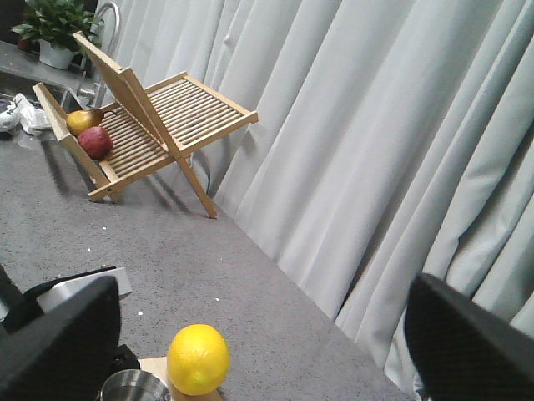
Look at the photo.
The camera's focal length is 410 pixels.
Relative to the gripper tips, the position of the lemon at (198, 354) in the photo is lower.
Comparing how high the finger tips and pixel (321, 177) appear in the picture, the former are lower.
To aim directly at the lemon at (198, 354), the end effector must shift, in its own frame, down.
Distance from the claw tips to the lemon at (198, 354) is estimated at 32.9 centimetres.
